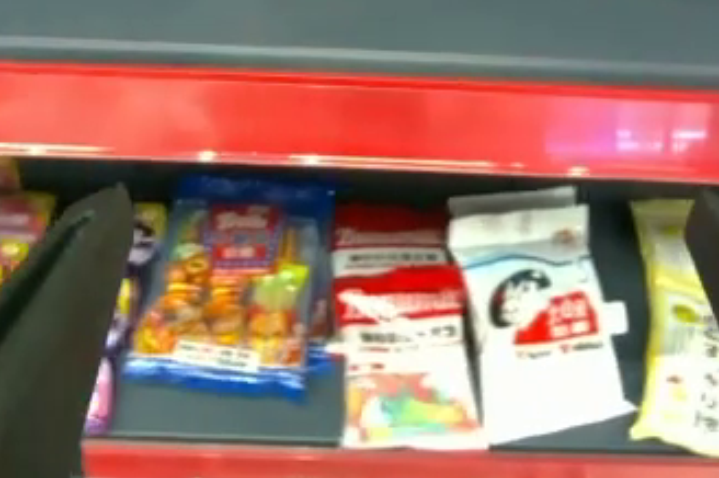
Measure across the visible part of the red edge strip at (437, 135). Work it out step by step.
Physical span ≈ 3.9 cm
Edges: (436, 170), (440, 80)
Apparent span = √((440 − 436)² + (170 − 80)²) = 90 px
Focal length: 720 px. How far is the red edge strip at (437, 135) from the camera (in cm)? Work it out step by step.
Depth = focal length × physical span ÷ apparent span = 720 × 3.9 ÷ 90 = 31.2 cm
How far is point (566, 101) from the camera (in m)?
0.298
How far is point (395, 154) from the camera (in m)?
0.310
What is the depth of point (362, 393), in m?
0.631
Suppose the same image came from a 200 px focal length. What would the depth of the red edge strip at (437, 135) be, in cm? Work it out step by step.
Depth = focal length × physical span ÷ apparent span = 200 × 3.9 ÷ 90 = 8.7 cm
